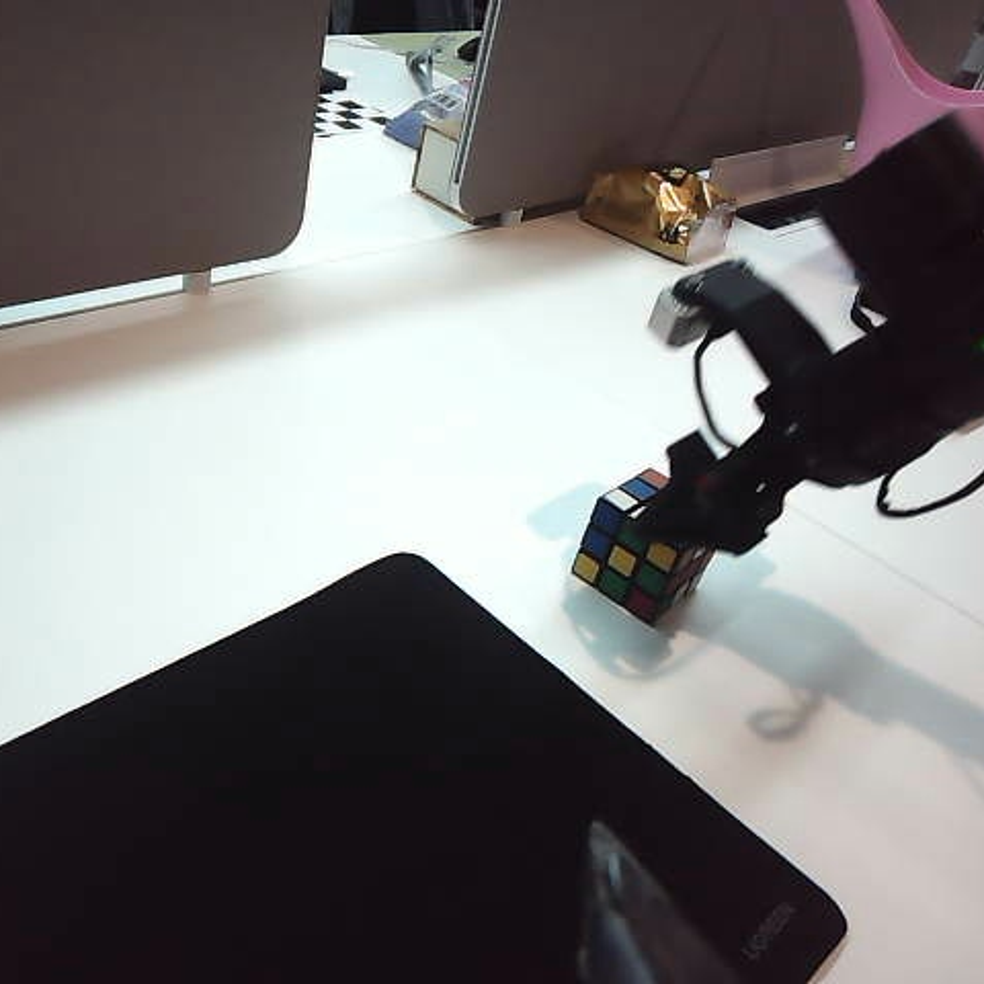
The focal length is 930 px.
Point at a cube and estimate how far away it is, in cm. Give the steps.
Location: (640, 572)
Endpoints: (595, 508), (698, 579)
Size in the image = √((698 - 595)² + (579 - 508)²) = 125 px
True size ≈ 7.8 cm
Distance = focal length · true size / size in the image = 930 · 7.8 / 125 = 58.0 cm
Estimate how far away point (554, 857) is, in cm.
40.9
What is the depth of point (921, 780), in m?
0.482
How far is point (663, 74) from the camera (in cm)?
102.9
